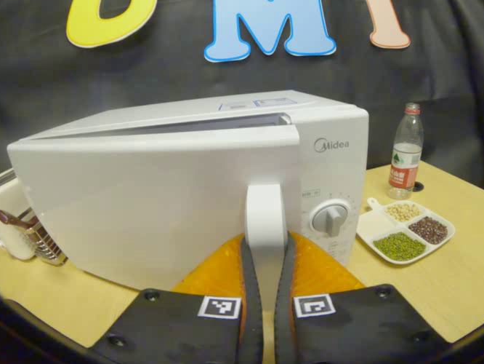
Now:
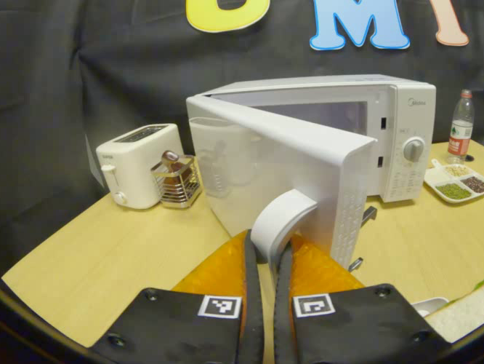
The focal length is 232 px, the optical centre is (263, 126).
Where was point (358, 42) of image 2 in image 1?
[268, 49]
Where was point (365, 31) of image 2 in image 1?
[278, 35]
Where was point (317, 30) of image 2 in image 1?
[214, 37]
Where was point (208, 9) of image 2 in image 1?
[88, 19]
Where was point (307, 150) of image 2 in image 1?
moved
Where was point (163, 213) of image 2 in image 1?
[40, 268]
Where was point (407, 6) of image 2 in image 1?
[335, 3]
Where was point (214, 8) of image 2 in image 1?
[95, 17]
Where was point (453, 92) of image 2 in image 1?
[393, 105]
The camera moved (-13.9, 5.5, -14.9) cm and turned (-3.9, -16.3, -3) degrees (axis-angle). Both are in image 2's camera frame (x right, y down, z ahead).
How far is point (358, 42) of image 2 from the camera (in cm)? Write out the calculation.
Match in image 1: (268, 49)
Lens distortion: too large to triangulate
Depth by eye ≈ 68.3 cm
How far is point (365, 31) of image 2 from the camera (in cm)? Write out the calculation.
Match in image 1: (278, 35)
Lens distortion: too large to triangulate
Depth by eye ≈ 67.1 cm
